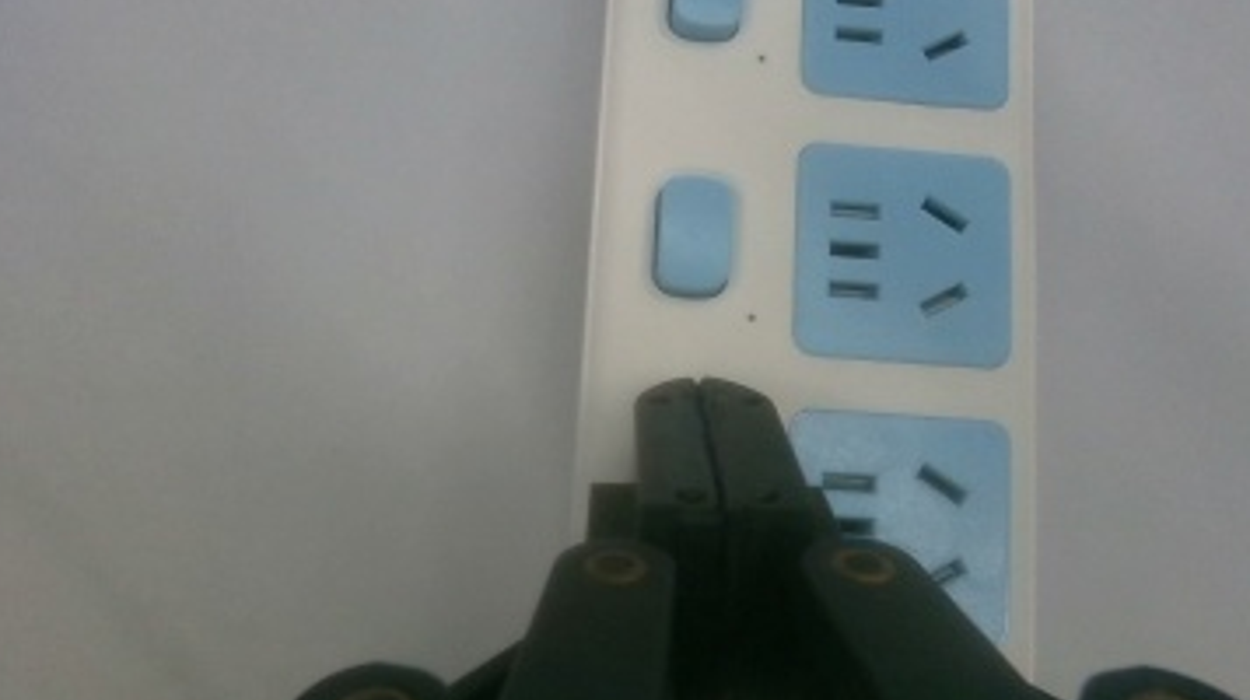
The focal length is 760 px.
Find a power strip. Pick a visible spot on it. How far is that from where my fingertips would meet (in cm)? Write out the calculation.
Where the fingertips would meet: at (689, 436), depth ≈ 11.2 cm
Power strip: at (814, 264), depth ≈ 11.7 cm
Forward = object depth - fingertip depth = 11.7 - 11.2 = 0.5 cm
Right of the fingertips ≈ 2.0 cm
Down from the fingertips ≈ -2.6 cm
Straight-line distance = √(forward² + right² + down²) = √(0.5² + 2.0² + (-2.6)²) = 3.3 cm
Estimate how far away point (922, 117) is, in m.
0.121
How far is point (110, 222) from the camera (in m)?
0.140
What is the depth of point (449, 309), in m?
0.142
